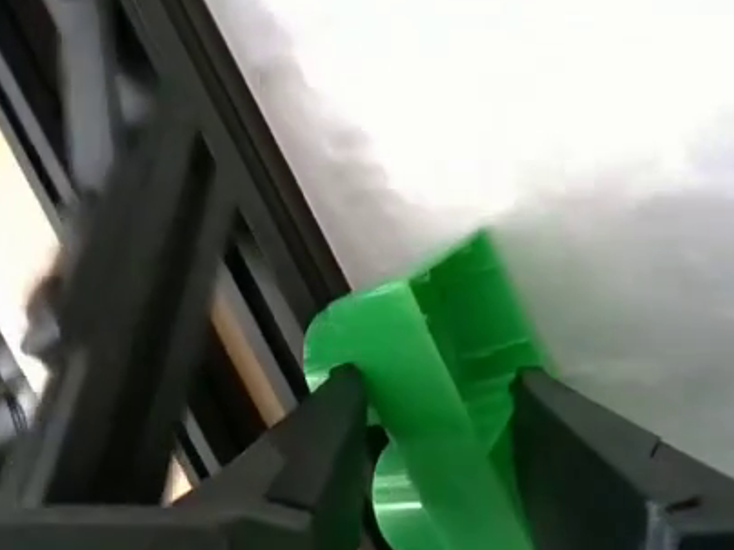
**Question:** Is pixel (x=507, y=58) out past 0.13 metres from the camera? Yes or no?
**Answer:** No

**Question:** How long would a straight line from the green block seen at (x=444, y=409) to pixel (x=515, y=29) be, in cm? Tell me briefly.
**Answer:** The distance of the green block seen at (x=444, y=409) from pixel (x=515, y=29) is about 6.5 centimetres.

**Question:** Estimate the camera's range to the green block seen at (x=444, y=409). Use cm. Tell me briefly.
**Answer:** In this image, the depth of the green block seen at (x=444, y=409) is roughly 9.5 centimetres.

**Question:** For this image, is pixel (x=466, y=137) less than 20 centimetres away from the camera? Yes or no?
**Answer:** Yes

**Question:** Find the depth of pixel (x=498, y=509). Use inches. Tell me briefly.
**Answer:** From the viewpoint of this photo, pixel (x=498, y=509) is 3.7 inches away.

